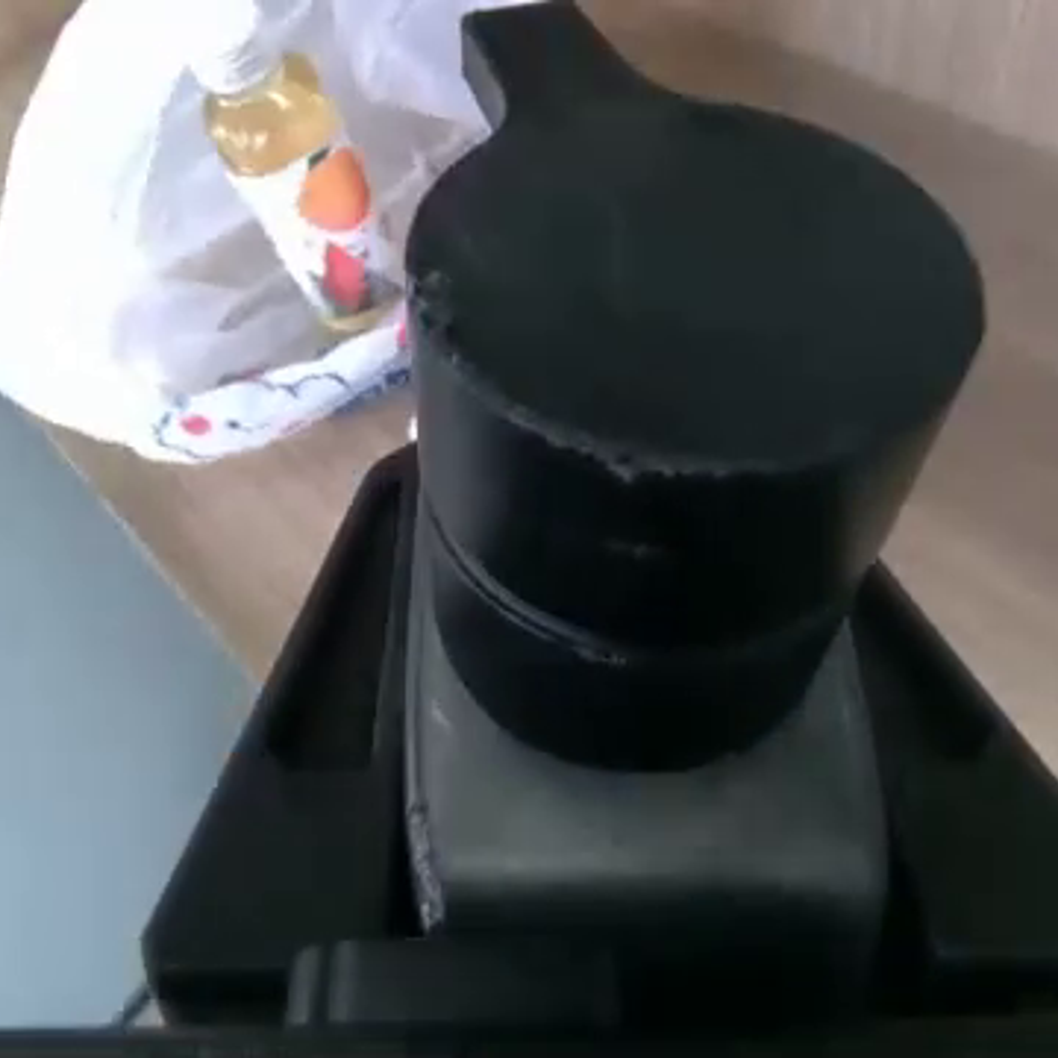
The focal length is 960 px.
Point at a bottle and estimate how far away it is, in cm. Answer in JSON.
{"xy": [295, 163], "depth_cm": 45.4}
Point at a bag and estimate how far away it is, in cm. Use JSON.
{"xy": [157, 342], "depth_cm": 56.0}
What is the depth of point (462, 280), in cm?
5.9
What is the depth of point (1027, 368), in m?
0.450
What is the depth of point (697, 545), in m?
0.055
